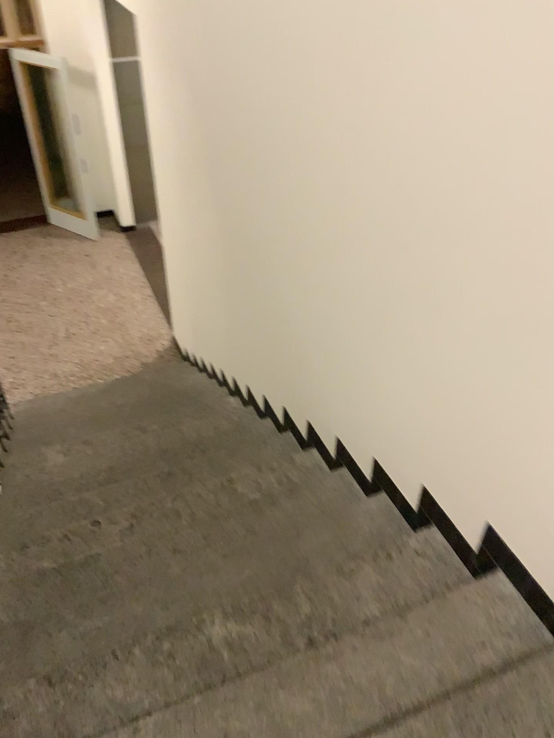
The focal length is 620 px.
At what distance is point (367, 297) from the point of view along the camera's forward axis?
2217 mm

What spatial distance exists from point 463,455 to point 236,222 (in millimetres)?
1948

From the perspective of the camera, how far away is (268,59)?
2.48 m

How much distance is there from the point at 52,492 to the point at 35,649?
1.32 meters

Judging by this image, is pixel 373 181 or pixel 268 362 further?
pixel 268 362

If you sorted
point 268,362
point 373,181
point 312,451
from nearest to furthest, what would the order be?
point 373,181 < point 312,451 < point 268,362

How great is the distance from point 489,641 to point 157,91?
12.8 feet

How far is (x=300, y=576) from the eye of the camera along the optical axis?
206cm

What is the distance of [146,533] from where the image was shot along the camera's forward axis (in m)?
2.56

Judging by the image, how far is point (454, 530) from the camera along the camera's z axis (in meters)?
2.03

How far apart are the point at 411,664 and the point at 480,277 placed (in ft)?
3.37

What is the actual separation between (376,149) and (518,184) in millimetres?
628

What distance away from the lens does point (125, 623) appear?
1.98 meters

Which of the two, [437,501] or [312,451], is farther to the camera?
[312,451]

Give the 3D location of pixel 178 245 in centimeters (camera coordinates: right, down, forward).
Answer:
(-76, -95, 478)

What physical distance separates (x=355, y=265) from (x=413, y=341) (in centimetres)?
40

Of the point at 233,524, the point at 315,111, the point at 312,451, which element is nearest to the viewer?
the point at 315,111

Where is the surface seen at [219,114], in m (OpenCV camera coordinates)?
(-0.30, -1.30, 3.17)

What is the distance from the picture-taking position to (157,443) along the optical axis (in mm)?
3649

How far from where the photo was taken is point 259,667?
1690mm

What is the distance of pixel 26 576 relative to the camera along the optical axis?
2.41m

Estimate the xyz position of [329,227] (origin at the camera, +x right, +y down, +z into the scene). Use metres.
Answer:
(0.20, -0.54, 2.35)

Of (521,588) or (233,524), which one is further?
(233,524)
